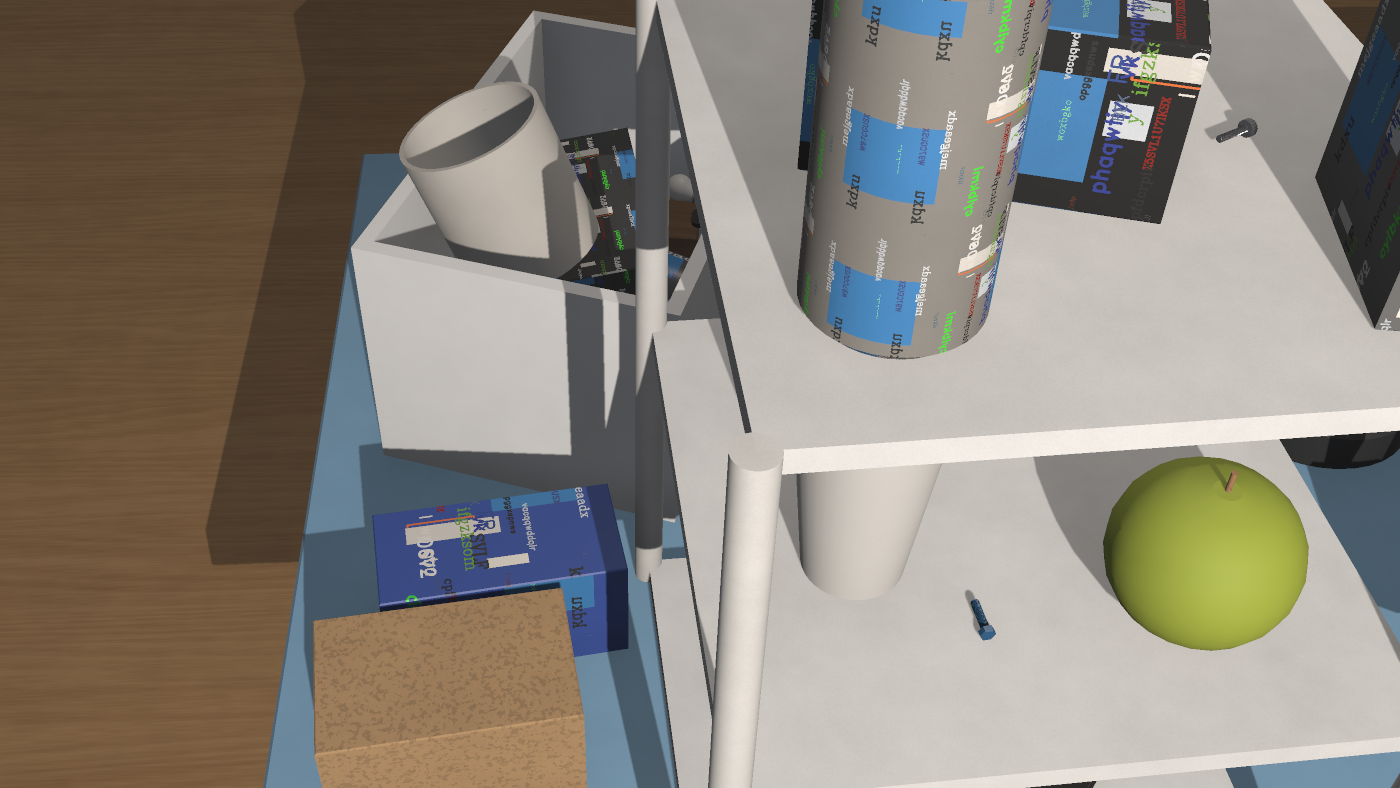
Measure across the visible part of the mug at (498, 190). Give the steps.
True span ≈ 8.8 cm
Endpoints: (436, 222), (566, 157)
Apparent span = sqrt((566 - 436)^2 + (222 - 157)^2) = 145 px
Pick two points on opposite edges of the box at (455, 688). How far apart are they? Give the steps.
True span ≈ 13.3 cm
Endpoints: (314, 691), (578, 687)
Apparent span = sqrt((578 - 314)^2 + (691 - 687)^2) = 264 px
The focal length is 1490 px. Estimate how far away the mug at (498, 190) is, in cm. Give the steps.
Depth = focal length * true span / apparent span = 1490 * 8.8 / 145 = 90.4 cm
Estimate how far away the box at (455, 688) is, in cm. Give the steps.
Depth = focal length * true span / apparent span = 1490 * 13.3 / 264 = 75.1 cm
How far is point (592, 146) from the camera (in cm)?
101.1
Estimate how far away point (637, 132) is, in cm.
69.6
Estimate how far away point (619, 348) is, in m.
0.86
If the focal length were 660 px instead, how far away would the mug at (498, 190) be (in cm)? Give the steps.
Depth = focal length * true span / apparent span = 660 * 8.8 / 145 = 40.1 cm
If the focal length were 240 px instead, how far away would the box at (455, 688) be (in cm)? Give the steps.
Depth = focal length * true span / apparent span = 240 * 13.3 / 264 = 12.1 cm
